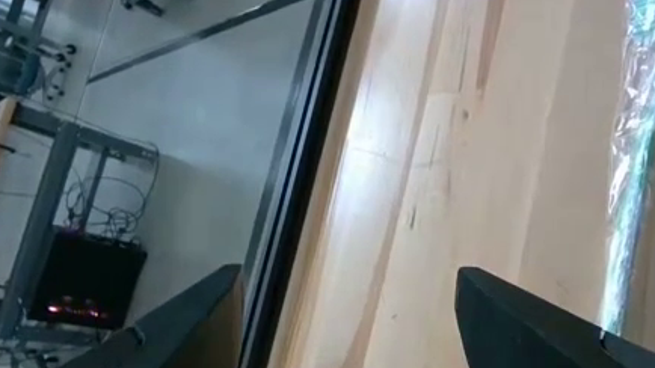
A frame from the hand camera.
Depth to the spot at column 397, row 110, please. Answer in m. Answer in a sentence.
The camera sees the spot at column 397, row 110 at a depth of 0.367 metres.
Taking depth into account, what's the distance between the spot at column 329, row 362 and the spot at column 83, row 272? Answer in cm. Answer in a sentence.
The straight-line distance between the spot at column 329, row 362 and the spot at column 83, row 272 is 260.1 centimetres.
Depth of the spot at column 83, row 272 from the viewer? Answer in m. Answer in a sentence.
The camera is separated from the spot at column 83, row 272 by 2.552 metres.
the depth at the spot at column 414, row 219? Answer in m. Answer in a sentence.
The range from the camera to the spot at column 414, row 219 is 0.324 metres.
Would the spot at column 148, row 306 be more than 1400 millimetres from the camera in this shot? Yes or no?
yes
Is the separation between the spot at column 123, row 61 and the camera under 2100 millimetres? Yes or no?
no
